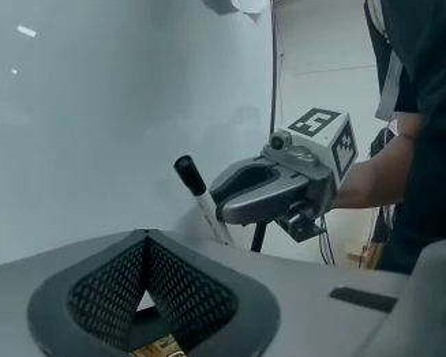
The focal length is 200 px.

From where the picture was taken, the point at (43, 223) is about 0.124 meters away.
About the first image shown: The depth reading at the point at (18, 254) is 0.109 meters.
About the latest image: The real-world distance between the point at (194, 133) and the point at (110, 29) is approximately 0.161 meters.
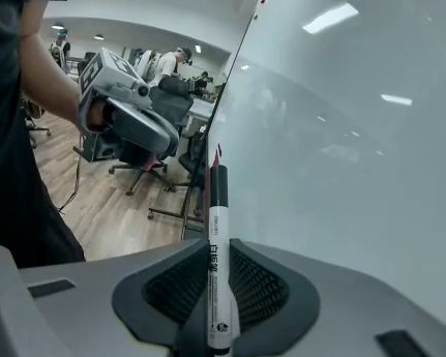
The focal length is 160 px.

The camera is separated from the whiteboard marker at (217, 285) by 0.107 meters.
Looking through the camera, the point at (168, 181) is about 1.759 meters away.
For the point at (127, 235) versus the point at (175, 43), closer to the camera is the point at (127, 235).
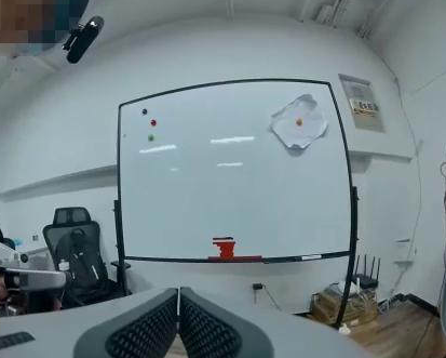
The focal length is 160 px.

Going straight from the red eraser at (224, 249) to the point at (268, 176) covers 0.393 meters.
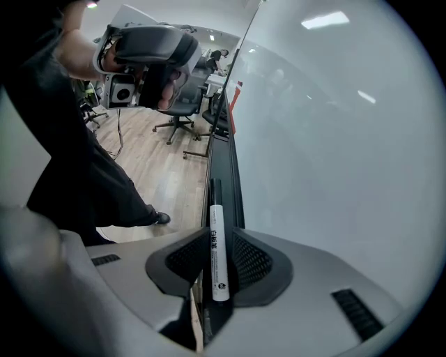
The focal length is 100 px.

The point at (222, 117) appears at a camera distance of 1.311 meters.
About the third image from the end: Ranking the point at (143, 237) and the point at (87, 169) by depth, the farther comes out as the point at (87, 169).
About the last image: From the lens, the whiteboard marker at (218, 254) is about 0.099 meters away.
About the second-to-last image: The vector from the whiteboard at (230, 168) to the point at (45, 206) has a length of 1.968 meters.
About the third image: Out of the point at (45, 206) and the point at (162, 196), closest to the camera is the point at (162, 196).
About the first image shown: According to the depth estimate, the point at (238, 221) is 0.214 meters from the camera.
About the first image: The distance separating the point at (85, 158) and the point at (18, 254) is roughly 0.098 meters.
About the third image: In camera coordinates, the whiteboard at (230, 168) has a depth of 0.778 meters.
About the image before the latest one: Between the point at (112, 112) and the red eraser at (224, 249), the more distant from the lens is the point at (112, 112).
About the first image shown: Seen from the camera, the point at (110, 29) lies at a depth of 0.138 meters.
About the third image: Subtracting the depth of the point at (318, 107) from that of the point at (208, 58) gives 0.438 meters.
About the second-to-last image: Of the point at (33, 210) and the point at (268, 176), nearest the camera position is the point at (268, 176).
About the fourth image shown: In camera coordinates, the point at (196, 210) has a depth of 1.053 meters.
